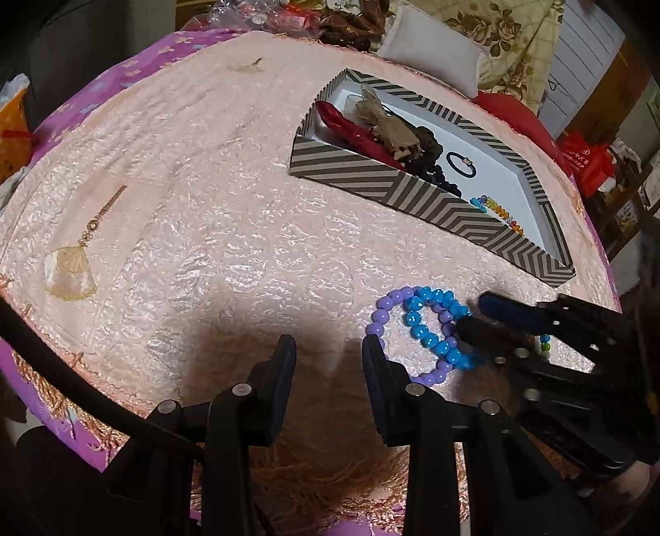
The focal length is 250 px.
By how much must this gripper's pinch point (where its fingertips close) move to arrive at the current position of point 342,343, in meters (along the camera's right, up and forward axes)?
(0.007, -0.003, 0.007)

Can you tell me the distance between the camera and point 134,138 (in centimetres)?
17.2

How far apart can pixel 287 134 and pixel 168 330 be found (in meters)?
0.197

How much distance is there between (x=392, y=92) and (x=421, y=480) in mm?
394

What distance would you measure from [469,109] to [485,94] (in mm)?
402

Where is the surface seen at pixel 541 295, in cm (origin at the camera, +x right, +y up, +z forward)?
(23.3, -2.1, 20.8)

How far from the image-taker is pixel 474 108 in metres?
0.469

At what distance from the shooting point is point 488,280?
0.191 m

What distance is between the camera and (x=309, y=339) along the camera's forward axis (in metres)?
0.134

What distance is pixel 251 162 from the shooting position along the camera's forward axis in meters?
0.185

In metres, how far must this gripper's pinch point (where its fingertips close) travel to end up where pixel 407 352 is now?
0.050

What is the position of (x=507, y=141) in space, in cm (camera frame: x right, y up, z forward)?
(40.8, 31.2, 41.7)

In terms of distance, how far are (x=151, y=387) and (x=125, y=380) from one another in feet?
0.059

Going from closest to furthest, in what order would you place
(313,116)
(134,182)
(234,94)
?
(134,182)
(313,116)
(234,94)

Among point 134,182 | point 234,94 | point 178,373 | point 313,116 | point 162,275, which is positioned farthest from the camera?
point 234,94

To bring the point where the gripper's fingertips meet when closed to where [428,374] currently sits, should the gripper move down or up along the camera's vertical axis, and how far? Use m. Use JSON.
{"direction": "down", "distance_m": 0.025}

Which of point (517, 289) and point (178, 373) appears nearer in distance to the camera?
point (178, 373)

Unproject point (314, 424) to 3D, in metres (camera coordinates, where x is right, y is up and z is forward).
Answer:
(-0.008, -0.076, 0.114)

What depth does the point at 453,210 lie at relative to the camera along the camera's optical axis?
178mm

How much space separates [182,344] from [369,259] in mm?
127

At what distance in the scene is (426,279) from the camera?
17.3cm

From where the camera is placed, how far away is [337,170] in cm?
17.4

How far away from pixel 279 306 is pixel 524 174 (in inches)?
16.88

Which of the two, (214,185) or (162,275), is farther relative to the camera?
(214,185)

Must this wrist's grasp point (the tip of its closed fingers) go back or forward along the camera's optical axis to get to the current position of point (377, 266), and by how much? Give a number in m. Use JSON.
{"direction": "forward", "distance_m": 0.037}

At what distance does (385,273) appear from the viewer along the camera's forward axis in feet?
0.545

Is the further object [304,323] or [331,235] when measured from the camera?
[331,235]
